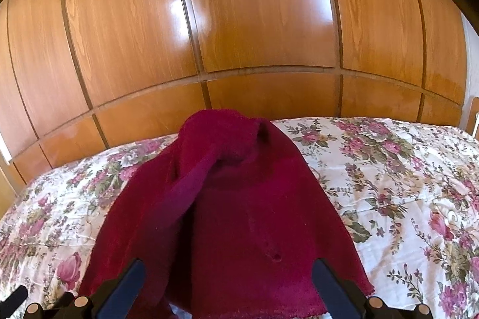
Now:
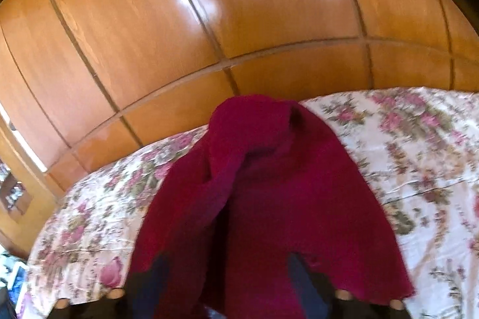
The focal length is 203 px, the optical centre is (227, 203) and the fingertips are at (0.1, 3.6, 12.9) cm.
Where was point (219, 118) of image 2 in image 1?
[190, 127]
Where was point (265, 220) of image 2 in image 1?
[230, 220]
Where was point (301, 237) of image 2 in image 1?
[264, 237]
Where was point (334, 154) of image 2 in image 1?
[298, 168]
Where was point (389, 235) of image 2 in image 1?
[348, 241]
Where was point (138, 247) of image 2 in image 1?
[98, 244]
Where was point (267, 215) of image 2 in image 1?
[232, 216]
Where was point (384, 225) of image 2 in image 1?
[344, 233]
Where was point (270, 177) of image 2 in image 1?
[236, 183]
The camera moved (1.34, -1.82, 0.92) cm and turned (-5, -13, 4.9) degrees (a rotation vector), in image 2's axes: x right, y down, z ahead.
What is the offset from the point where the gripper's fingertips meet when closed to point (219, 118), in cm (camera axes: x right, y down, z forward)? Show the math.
Match in image 1: (190, 127)
Lens distortion: too large to triangulate
Depth by eye: about 32.0 cm
Right of the camera: about -1.4 cm
Down from the camera: about -14.3 cm
From the fingertips = (right, down, depth) - fingertips = (-1.4, -14.3, 32.0) - (0.1, 3.6, 12.9) = (-1.5, -17.9, 19.1) cm
Between the fingers? no
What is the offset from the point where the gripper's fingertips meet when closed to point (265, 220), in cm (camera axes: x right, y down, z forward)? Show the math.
Match in image 1: (230, 220)
Lens distortion: small
With the camera's turn undone = (230, 220) rotated by (5, 13, -4.9) degrees = (278, 200)
Disparity in y = 200 - 220 = -20 px
Pixels from centre = 200 - 203 = -3 px
Depth = (focal length * move down - pixels from centre * move ahead) / disparity = (203 * (-1.82) - (-3) * 0.92) / (-20) = (-369.46 - (-2.76)) / (-20) = -366.7 / (-20) = 18.3 cm
Right of the camera = (x - centre x) * depth / focal length = (265 - 227) * 18.3 / 203 = 3.4 cm
Down from the camera = (y - centre y) * depth / focal length = (220 - 203) * 18.3 / 203 = 1.5 cm
From the fingertips = (right, down, depth) - fingertips = (3.4, 1.5, 18.3) - (0.1, 3.6, 12.9) = (3.3, -2.1, 5.4) cm
Between the fingers? no
